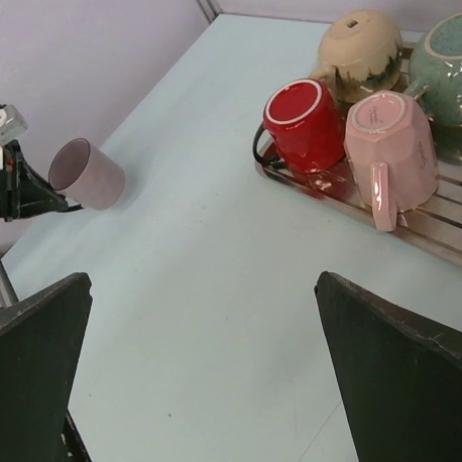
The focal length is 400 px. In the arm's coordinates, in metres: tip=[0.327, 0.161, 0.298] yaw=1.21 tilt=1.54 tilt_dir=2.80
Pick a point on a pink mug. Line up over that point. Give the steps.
Pink mug: pixel (388, 137)
Where the gripper would land: (357, 422)
Offset right in the image ≈ 0.098 m
Offset up in the image ≈ 0.204 m
Image right, in the arm's axes = (cos(yaw), sin(yaw)) = (cos(1.21), sin(1.21)) = (0.353, 0.936)
Image up, in the arm's axes = (-sin(yaw), cos(yaw)) = (-0.936, 0.353)
Move = offset right × image right + offset up × image up = 0.098 × (0.353, 0.936) + 0.204 × (-0.936, 0.353) = (-0.156, 0.164) m
Target = tip + move = (0.327, 0.161) + (-0.156, 0.164) = (0.171, 0.325) m
Length of the move = √((-0.156)² + 0.164²) = 0.226 m
Lined up already (within 0.02 m)? 0.226 ≥ 0.02, so no
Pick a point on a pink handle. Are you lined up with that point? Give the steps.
Pink handle: pixel (384, 208)
Where the gripper would land: (357, 422)
Offset right in the image ≈ 0.077 m
Offset up in the image ≈ 0.170 m
Image right, in the arm's axes = (cos(yaw), sin(yaw)) = (cos(1.21), sin(1.21)) = (0.353, 0.936)
Image up, in the arm's axes = (-sin(yaw), cos(yaw)) = (-0.936, 0.353)
Move = offset right × image right + offset up × image up = 0.077 × (0.353, 0.936) + 0.170 × (-0.936, 0.353) = (-0.132, 0.132) m
Target = tip + move = (0.327, 0.161) + (-0.132, 0.132) = (0.195, 0.293) m
Length of the move = √((-0.132)² + 0.132²) = 0.187 m
Lined up (within 0.02 m)? 0.187 ≥ 0.02, so no
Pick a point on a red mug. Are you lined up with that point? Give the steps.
Red mug: pixel (304, 122)
Where the gripper would land: (357, 422)
Offset right in the image ≈ 0.028 m (measured parallel to the ground, though from here the point appears left of the landing spot)
Offset up in the image ≈ 0.297 m
Image right, in the arm's axes = (cos(yaw), sin(yaw)) = (cos(1.21), sin(1.21)) = (0.353, 0.936)
Image up, in the arm's axes = (-sin(yaw), cos(yaw)) = (-0.936, 0.353)
Move = offset right × image right + offset up × image up = 0.028 × (0.353, 0.936) + 0.297 × (-0.936, 0.353) = (-0.268, 0.131) m
Target = tip + move = (0.327, 0.161) + (-0.268, 0.131) = (0.059, 0.292) m
Length of the move = √((-0.268)² + 0.131²) = 0.298 m
Lined up (within 0.02 m)? 0.298 ≥ 0.02, so no
